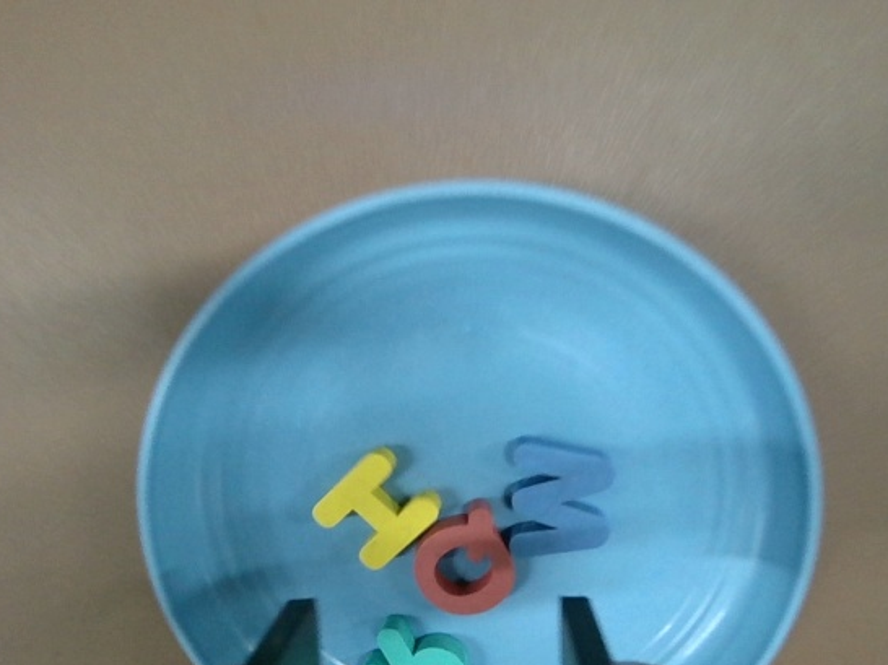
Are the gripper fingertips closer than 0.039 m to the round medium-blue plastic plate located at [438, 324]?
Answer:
no
